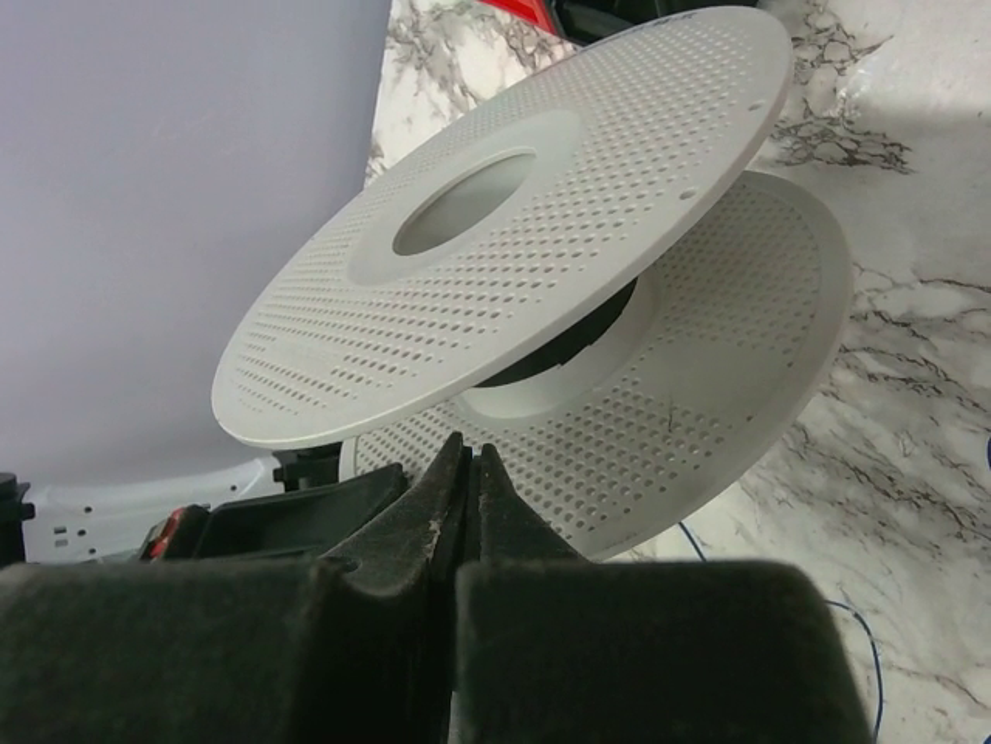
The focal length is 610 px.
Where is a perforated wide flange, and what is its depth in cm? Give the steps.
Position in the image: (586, 166)
Edge pixels: (226, 428), (784, 29)
Apparent size = √((784 - 226)² + (428 - 29)²) = 686 px
Real size ≈ 17.1 cm
Depth = focal length · real size / apparent size = 610 · 17.1 / 686 = 15.2 cm
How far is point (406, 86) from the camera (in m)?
0.608
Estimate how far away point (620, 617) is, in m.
0.032
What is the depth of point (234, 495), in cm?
53.3
